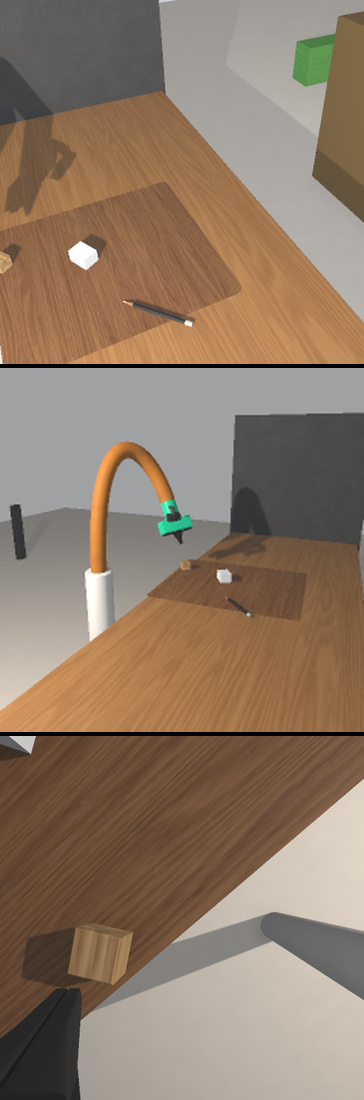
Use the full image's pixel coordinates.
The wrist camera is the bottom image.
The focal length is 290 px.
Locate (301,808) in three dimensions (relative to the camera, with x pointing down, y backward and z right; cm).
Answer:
(-6.6, -17.6, 7.2)

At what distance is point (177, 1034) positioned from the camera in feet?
3.29

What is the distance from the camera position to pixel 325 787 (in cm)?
17.4

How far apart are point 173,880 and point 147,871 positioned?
0.059 ft

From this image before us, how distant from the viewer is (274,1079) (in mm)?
991

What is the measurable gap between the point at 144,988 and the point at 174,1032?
0.610 ft

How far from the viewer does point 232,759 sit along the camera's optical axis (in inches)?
6.96

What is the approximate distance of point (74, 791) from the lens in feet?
0.61

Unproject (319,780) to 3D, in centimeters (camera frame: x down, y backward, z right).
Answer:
(-8.2, -17.4, 8.1)

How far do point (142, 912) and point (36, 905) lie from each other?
7.5 centimetres

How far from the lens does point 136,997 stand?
3.299ft

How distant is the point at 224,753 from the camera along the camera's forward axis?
0.581 feet

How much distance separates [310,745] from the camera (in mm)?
173

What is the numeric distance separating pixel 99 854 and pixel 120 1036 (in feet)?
3.18
